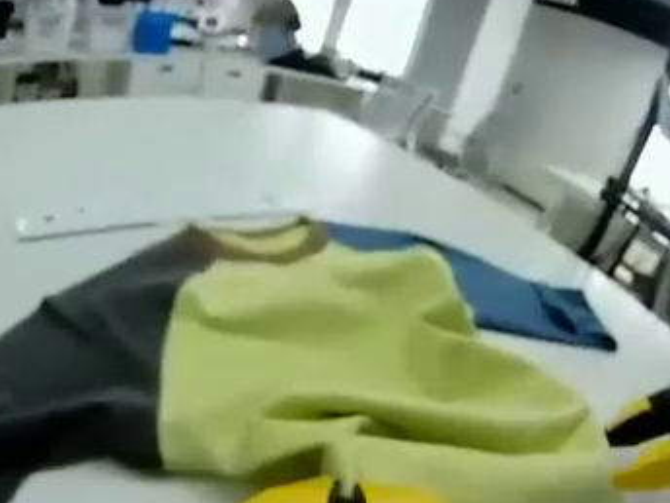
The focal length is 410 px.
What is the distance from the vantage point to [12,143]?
1.417 feet

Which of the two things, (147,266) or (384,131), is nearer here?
(147,266)

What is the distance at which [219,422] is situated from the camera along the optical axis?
16.9 centimetres

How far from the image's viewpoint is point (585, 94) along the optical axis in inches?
151.49

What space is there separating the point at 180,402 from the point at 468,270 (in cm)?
33.2

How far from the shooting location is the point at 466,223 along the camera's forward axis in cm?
57.2

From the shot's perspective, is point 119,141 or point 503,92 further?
point 503,92

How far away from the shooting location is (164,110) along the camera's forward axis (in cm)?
71.4

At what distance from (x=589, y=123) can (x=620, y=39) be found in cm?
117.4

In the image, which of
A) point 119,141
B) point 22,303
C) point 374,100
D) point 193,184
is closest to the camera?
point 22,303

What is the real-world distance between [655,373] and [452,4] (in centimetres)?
455.4

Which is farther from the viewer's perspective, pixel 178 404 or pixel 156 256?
pixel 156 256

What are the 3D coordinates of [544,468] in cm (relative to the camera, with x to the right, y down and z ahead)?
(9.2, 9.2, 14.6)

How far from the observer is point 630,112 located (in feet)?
11.499

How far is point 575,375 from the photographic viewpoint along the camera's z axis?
30.7 centimetres

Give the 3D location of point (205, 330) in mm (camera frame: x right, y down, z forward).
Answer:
(-77, 45, 234)

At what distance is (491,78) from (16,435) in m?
4.739

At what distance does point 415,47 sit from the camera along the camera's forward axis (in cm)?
425.4

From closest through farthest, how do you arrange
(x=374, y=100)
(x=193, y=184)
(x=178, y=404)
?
1. (x=178, y=404)
2. (x=193, y=184)
3. (x=374, y=100)

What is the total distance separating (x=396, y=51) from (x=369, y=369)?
18.051ft

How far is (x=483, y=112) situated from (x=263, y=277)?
4.546m

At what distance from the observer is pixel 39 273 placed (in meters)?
0.238

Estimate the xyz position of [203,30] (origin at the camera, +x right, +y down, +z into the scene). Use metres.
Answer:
(-1.596, -2.764, 4.409)
